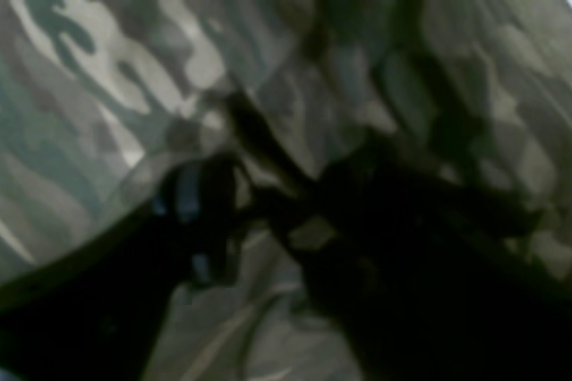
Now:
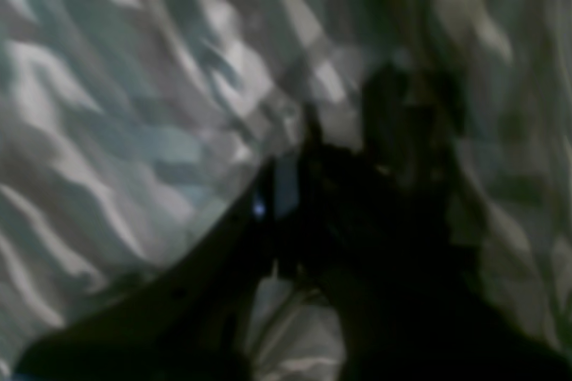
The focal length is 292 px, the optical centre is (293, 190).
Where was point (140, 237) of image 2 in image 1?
[22, 230]
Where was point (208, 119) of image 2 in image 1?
[52, 78]
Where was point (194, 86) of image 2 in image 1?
[26, 41]
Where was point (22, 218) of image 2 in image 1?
out of view
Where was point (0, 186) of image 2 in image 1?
out of view
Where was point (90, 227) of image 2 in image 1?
out of view
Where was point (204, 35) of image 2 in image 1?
out of view
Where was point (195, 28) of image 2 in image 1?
out of view
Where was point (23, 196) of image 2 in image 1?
out of view
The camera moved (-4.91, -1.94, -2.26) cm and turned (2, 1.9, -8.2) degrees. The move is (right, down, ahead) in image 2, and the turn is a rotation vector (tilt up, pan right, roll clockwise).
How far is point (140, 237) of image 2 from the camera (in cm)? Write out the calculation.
Match in image 1: (22, 230)
Lens distortion: small
With the camera's turn undone = (22, 230) rotated by (-2, -1.9, 8.2) degrees = (-1, 201)
Parallax in x = -1 - 140 = -141 px
Pixels from centre = -1 - 293 = -294 px
Depth = (focal length * move right - pixels from centre * move ahead) / parallax = (292 * (-4.91) - (-294) * (-2.26)) / (-141) = (-1433.72 - 664.44) / (-141) = -2098.16 / (-141) = 14.9 cm
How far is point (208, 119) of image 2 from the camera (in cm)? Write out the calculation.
Match in image 1: (52, 78)
Lens distortion: small
With the camera's turn undone = (52, 78) rotated by (-2, -1.9, 8.2) degrees = (57, 53)
Parallax in x = 57 - 208 = -151 px
Pixels from centre = 57 - 293 = -236 px
Depth = (focal length * move right - pixels from centre * move ahead) / parallax = (292 * (-4.91) - (-236) * (-2.26)) / (-151) = (-1433.72 - 533.36) / (-151) = -1967.08 / (-151) = 13.0 cm
